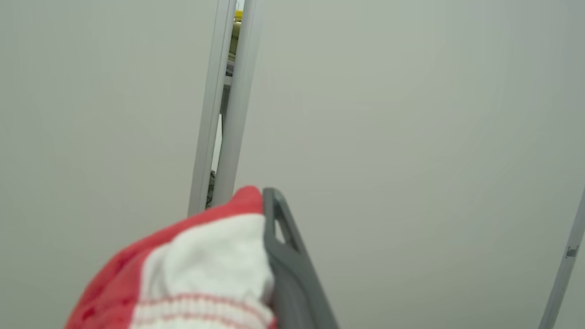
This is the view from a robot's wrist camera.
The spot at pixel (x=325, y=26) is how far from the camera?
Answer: Around 646 mm.
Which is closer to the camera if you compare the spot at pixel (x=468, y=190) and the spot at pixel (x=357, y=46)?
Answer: The spot at pixel (x=357, y=46).
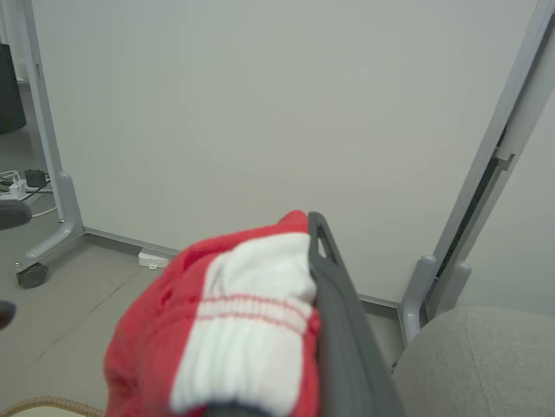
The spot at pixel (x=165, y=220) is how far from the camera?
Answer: Around 780 mm.
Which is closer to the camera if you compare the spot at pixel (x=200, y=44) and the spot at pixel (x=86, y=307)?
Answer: The spot at pixel (x=200, y=44).
